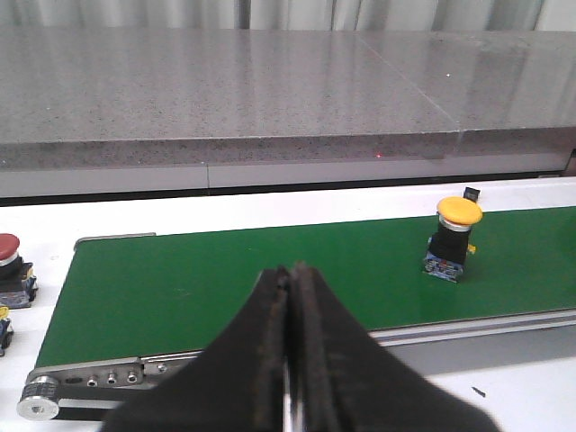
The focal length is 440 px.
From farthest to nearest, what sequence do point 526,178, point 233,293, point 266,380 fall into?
point 526,178 → point 233,293 → point 266,380

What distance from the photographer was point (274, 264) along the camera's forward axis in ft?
1.420

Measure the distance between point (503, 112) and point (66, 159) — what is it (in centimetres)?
65.8

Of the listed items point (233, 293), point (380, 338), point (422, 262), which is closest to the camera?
point (380, 338)

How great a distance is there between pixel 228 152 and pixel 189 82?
0.233 m

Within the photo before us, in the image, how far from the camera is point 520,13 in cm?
126.9

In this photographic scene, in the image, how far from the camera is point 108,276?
409 millimetres

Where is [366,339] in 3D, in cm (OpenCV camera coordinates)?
(1.4, 2.6, 8.0)

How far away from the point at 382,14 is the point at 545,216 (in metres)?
0.867

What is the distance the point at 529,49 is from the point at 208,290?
104.5cm

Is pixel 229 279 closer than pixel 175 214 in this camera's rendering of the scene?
Yes

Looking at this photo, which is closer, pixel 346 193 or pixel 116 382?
pixel 116 382

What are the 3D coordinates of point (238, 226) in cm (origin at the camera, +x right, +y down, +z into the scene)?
(-6.8, 4.1, 59.2)

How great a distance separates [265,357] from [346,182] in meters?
0.626

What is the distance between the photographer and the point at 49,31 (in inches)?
40.57

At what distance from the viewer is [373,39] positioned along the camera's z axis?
43.95 inches

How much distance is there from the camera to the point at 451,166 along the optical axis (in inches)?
27.68

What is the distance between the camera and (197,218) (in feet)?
1.977

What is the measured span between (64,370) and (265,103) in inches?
19.67

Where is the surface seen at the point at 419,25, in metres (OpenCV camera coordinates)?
(0.367, -0.478, 1.246)

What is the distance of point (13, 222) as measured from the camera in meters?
0.579

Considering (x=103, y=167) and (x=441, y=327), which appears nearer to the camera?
(x=441, y=327)

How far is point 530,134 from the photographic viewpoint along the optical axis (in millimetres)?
675
